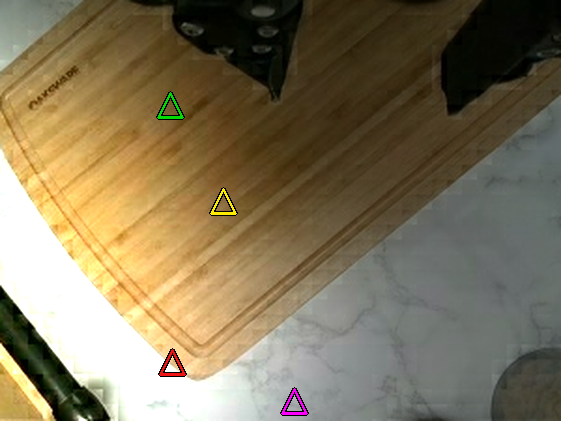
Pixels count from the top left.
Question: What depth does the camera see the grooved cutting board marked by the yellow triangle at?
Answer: 17.1 in.

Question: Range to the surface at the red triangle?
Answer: 16.6 in.

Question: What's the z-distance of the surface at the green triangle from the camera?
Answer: 17.5 in.

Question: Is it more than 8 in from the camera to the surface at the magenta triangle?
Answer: Yep.

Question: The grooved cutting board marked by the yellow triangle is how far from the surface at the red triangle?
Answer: 4.9 in.

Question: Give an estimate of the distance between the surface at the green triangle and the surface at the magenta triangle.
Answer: 9.6 in.

